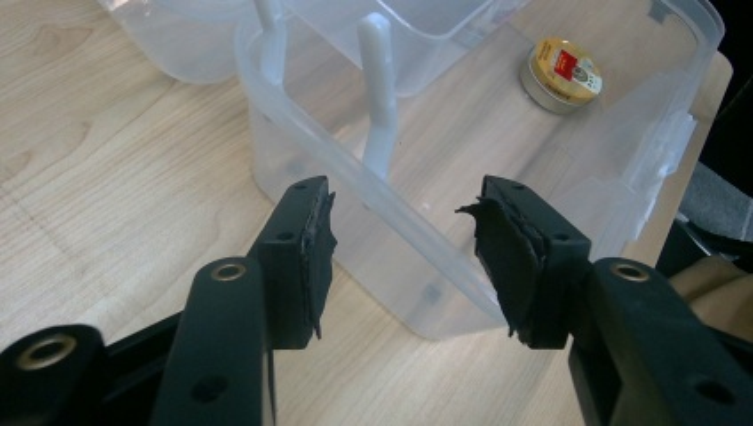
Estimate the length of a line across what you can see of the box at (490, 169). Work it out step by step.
Real size ≈ 23.6 cm
Edges: (258, 183), (678, 158)
Apparent size = √((678 − 258)² + (183 − 158)²) = 421 px
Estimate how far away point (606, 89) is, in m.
0.39
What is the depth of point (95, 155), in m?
0.23
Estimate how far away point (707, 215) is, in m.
1.34
